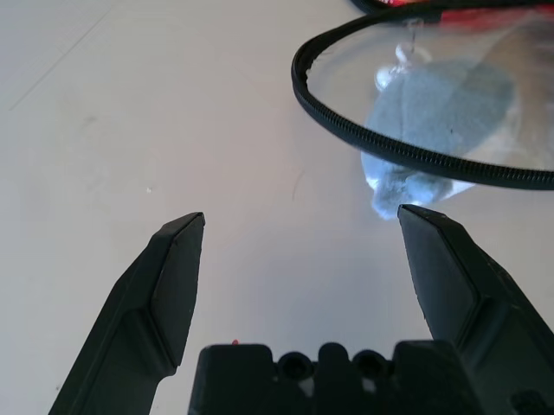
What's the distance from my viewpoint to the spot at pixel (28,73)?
About 14.2 inches
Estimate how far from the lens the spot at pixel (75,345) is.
About 9.3 inches
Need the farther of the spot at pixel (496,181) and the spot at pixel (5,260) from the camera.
The spot at pixel (5,260)
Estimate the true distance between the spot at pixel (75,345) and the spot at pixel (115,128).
About 7.0 inches
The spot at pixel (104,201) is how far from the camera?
About 10.8 inches
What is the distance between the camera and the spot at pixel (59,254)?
About 10.5 inches
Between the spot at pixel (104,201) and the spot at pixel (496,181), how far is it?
About 10.4 inches
